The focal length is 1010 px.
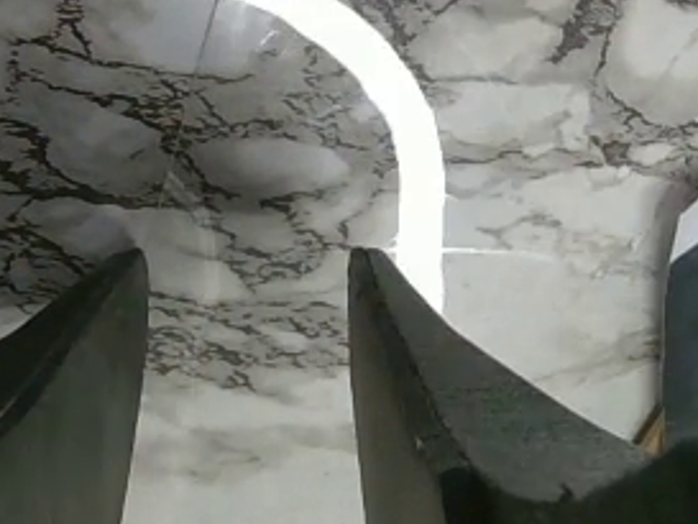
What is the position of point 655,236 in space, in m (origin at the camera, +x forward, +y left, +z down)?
(0.210, -0.062, -0.006)

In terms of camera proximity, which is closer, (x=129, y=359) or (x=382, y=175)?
(x=129, y=359)

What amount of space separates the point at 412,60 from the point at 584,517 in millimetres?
110

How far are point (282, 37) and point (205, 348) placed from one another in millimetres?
60

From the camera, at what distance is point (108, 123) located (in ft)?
0.428

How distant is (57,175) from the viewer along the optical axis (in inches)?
5.21

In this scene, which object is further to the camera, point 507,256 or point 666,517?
point 507,256

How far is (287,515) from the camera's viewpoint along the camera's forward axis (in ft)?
0.718

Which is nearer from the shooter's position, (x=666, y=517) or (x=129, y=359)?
(x=666, y=517)

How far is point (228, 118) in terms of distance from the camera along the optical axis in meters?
0.139

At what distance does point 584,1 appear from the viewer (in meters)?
0.155

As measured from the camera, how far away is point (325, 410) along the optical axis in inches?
7.80

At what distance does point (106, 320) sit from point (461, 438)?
5.6 centimetres

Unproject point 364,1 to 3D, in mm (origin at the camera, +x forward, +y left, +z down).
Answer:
(136, -2, -36)

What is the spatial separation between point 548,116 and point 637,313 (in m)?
0.074

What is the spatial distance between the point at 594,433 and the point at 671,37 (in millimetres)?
106

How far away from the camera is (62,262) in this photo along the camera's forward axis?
0.143 m

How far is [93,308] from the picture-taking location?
0.384 feet

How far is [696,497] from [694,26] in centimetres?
15.2

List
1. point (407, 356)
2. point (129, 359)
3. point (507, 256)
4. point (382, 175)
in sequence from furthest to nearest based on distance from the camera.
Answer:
point (507, 256) > point (382, 175) > point (129, 359) > point (407, 356)

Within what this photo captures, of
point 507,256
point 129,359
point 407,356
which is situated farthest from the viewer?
point 507,256

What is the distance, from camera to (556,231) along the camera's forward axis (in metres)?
0.193

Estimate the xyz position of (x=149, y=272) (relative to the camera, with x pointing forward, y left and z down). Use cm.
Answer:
(15.2, 3.0, 0.1)
